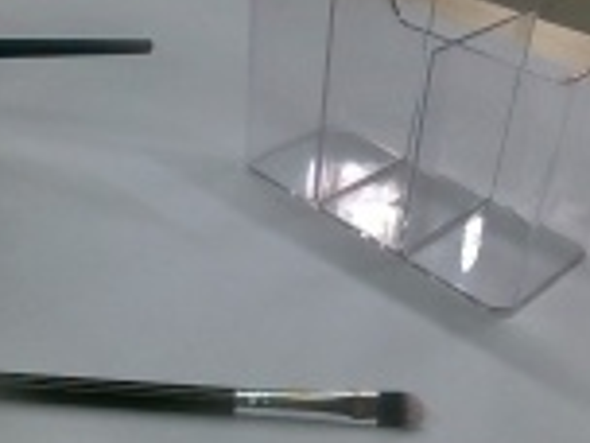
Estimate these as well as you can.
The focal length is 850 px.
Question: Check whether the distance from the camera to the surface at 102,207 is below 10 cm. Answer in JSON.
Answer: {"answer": false}

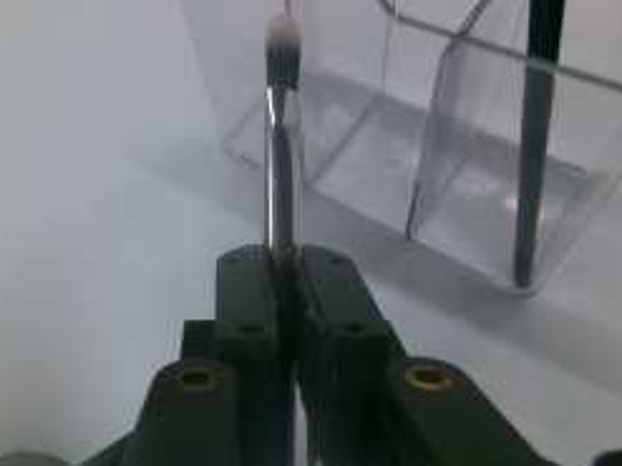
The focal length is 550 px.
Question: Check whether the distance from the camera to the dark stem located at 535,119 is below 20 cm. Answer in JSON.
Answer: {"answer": true}

